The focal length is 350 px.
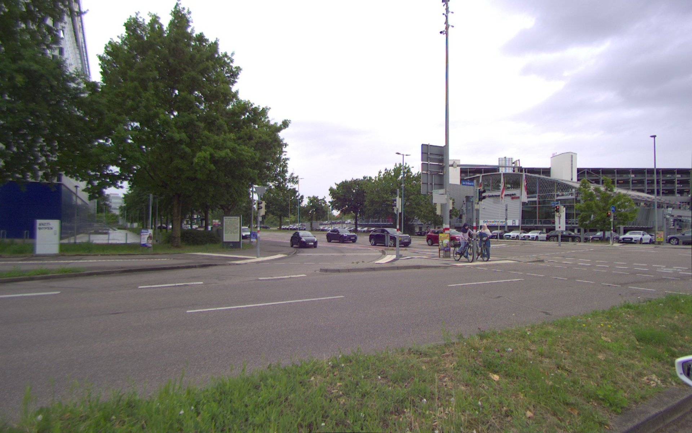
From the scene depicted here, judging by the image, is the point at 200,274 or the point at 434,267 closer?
the point at 200,274

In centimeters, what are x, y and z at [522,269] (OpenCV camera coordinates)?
(600, 166, 1225)

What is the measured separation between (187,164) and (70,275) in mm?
13156

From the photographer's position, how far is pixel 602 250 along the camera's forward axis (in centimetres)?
2152

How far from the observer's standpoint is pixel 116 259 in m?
13.7

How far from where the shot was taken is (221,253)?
62.6 feet

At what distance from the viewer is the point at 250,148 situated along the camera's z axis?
23177mm

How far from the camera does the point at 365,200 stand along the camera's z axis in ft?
212

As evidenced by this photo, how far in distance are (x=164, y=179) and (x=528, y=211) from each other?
60.0m

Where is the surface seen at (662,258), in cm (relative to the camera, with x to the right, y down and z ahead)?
(1475, 179, 1670)

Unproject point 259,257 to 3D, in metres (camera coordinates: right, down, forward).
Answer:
(-4.55, 1.89, 18.16)

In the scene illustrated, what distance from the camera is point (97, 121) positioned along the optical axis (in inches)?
841

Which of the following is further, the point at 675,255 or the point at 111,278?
the point at 675,255

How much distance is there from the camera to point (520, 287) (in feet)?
28.2

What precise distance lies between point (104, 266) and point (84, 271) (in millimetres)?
729

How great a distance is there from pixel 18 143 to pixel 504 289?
24.3 m

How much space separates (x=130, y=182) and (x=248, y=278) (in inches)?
662

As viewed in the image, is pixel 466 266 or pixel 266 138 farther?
pixel 266 138

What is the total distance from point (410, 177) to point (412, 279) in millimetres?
55327

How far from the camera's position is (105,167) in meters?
22.1

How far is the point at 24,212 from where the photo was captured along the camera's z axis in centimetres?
2974

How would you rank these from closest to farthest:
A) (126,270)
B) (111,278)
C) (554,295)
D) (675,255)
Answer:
(554,295) < (111,278) < (126,270) < (675,255)

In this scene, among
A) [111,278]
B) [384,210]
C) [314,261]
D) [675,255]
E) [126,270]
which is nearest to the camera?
[111,278]
